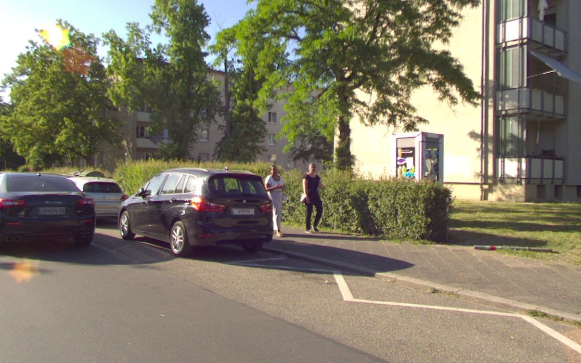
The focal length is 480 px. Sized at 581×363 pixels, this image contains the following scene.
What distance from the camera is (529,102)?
745 inches

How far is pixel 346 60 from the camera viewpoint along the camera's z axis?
1531cm

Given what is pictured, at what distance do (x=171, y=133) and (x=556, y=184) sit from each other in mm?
32453

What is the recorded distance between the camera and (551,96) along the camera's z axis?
2008cm

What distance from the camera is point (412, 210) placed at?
1055 centimetres

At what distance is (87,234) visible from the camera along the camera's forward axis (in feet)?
25.2

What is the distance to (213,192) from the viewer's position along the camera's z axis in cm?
828

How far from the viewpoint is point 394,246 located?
10.1 m

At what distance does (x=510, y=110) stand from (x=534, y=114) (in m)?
0.91

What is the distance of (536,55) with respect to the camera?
68.5 ft

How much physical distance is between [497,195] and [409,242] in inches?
426

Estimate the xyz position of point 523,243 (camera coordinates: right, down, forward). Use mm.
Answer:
(4873, 1247, 10393)

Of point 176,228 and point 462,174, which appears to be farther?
point 462,174

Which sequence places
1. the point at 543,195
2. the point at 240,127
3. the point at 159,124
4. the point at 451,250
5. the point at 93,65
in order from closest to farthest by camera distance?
the point at 451,250
the point at 543,195
the point at 240,127
the point at 159,124
the point at 93,65

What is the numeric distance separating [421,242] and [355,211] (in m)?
2.06

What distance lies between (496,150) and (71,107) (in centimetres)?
4349

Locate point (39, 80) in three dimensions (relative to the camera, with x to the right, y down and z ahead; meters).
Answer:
(-26.10, -10.17, 48.20)

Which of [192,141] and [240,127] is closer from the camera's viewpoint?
[240,127]

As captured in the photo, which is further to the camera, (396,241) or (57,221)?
(396,241)

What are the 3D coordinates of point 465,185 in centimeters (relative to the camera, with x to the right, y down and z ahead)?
(737, 14, 2069)

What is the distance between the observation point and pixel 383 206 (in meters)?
11.1

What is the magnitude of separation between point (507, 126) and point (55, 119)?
4014cm

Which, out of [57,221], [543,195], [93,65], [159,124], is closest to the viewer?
[57,221]
